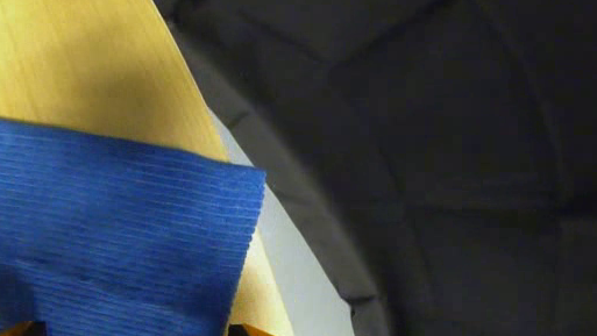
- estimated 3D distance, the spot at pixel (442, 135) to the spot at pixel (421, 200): 16 cm
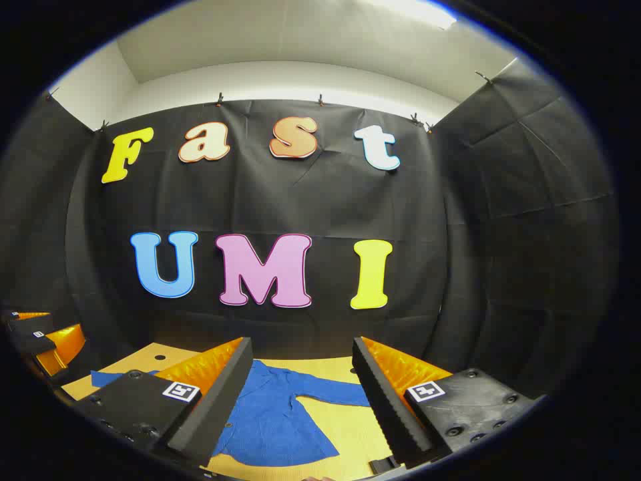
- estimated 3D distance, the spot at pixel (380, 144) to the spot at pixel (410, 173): 20 cm
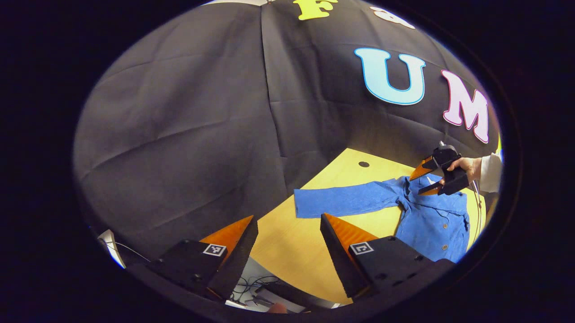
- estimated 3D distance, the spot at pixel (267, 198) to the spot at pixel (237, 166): 31 cm
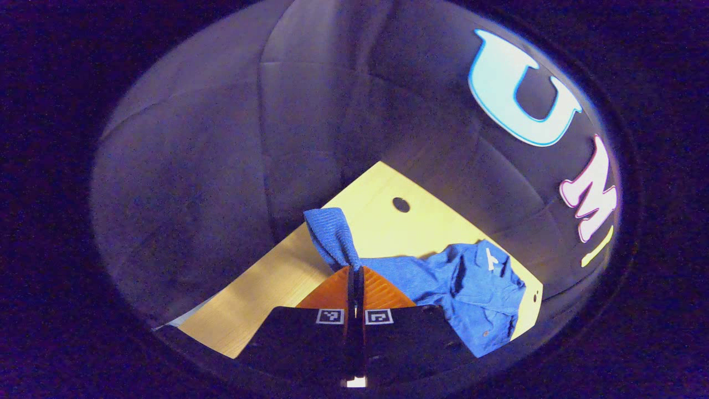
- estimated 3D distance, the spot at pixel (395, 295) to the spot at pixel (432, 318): 4 cm
